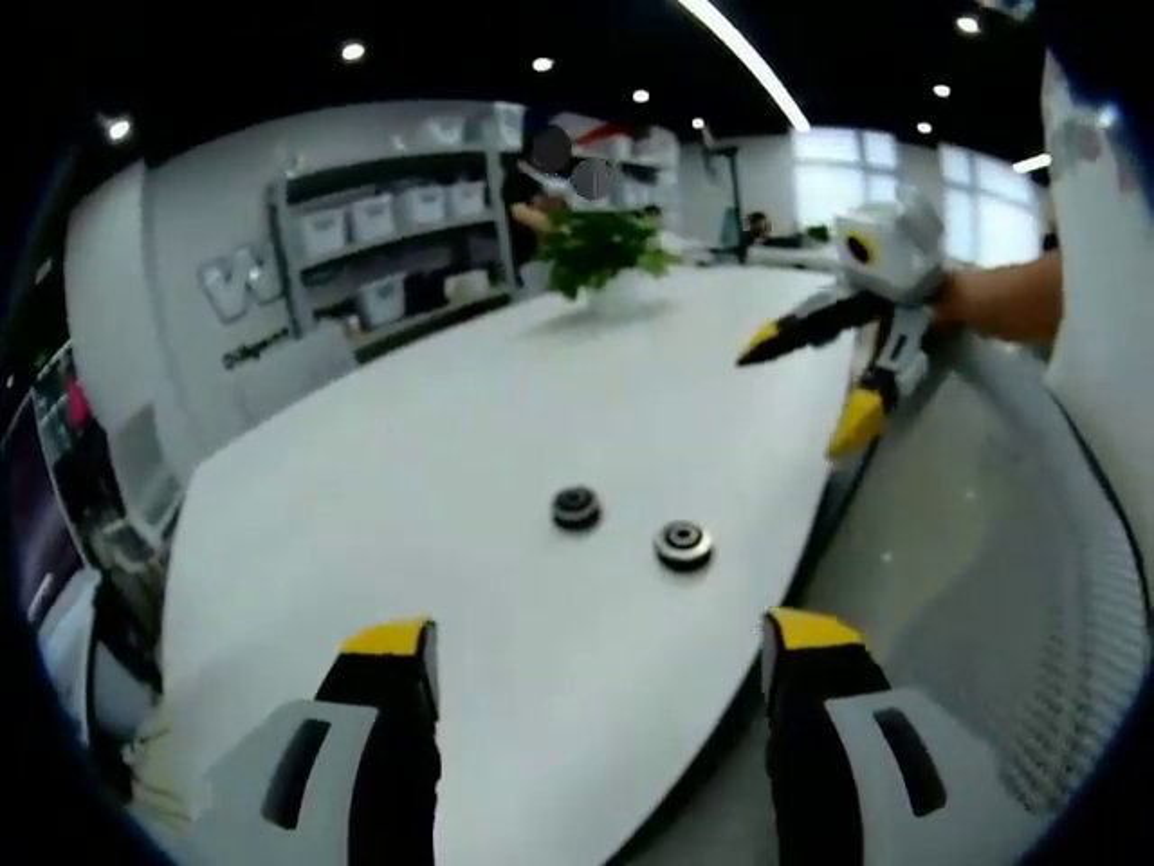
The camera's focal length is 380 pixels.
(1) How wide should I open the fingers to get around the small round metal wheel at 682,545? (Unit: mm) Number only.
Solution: 41
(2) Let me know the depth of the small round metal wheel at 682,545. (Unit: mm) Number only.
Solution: 264
